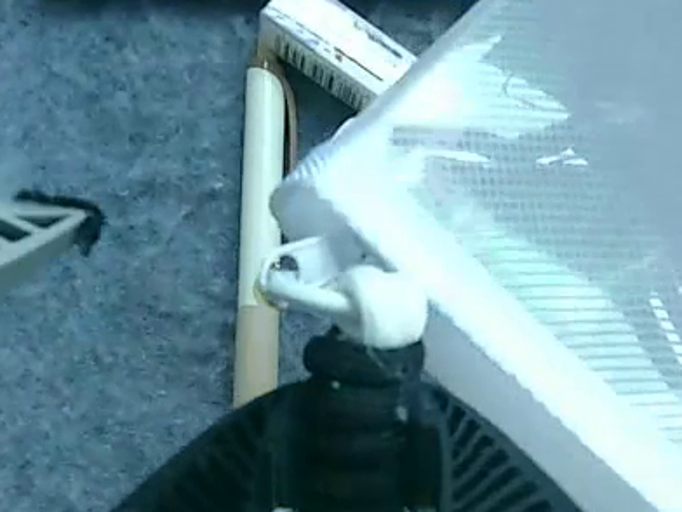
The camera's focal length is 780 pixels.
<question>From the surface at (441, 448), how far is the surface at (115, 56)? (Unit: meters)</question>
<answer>My estimate is 0.162 m.</answer>
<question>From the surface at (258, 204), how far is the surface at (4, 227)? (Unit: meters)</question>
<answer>My estimate is 0.100 m.</answer>
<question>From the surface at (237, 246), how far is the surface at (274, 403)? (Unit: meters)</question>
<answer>My estimate is 0.102 m.</answer>
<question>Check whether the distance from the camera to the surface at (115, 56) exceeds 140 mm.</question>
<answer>yes</answer>
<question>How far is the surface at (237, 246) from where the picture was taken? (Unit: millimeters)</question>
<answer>Approximately 219 mm.</answer>
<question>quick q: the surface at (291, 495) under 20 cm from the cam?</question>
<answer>yes</answer>
